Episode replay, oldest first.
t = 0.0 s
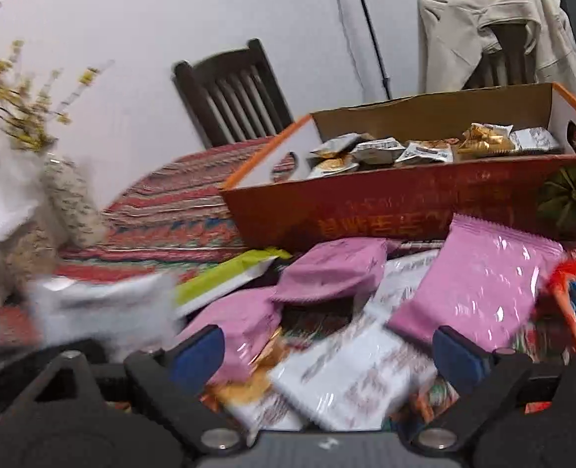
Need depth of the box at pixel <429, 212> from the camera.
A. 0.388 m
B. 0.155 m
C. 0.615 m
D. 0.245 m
D.
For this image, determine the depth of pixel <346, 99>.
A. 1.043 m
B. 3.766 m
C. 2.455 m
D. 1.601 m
D.
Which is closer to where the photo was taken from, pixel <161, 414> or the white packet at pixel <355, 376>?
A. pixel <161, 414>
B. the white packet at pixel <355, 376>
A.
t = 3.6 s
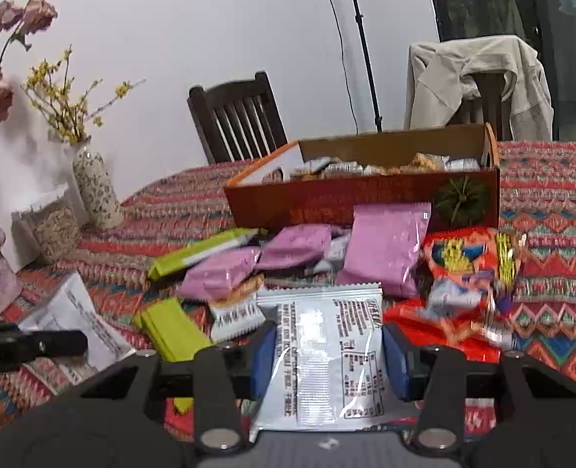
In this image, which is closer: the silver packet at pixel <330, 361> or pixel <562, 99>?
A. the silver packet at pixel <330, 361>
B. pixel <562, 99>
A.
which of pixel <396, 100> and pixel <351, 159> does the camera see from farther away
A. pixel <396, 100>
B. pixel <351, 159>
A.
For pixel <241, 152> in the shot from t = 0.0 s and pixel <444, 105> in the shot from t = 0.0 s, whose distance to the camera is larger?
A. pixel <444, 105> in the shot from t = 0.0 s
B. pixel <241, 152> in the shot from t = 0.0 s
B.
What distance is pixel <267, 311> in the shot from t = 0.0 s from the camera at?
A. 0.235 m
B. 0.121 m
A.
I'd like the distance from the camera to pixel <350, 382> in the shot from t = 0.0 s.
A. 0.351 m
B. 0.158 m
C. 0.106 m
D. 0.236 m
B.
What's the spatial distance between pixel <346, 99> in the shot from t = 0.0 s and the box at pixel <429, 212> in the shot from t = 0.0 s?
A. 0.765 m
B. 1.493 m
B.
